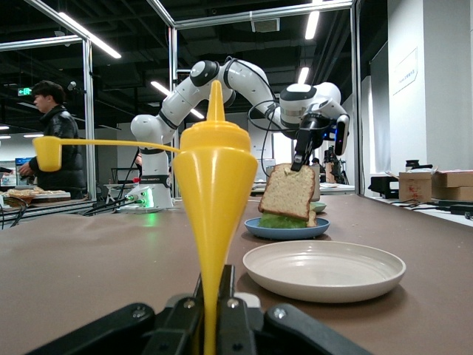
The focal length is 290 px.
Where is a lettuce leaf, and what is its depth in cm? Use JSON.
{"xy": [268, 221], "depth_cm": 65.8}
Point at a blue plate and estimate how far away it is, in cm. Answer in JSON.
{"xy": [311, 232], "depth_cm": 58.8}
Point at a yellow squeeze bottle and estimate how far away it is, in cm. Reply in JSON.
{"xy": [216, 166], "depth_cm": 13.1}
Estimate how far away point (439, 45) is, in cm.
280.5
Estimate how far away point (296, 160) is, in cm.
68.5
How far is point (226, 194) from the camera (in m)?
0.130
